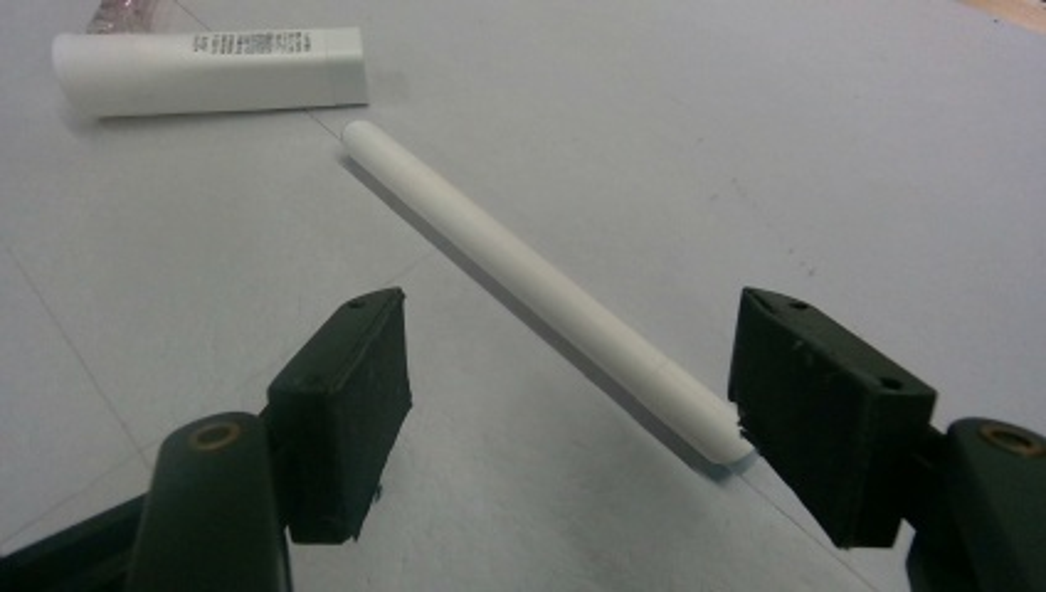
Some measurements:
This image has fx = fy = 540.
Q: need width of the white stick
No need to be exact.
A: Something like 1 cm.
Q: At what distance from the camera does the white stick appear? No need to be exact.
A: About 14 cm from the camera.
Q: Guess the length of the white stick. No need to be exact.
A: My estimate is 14 cm.
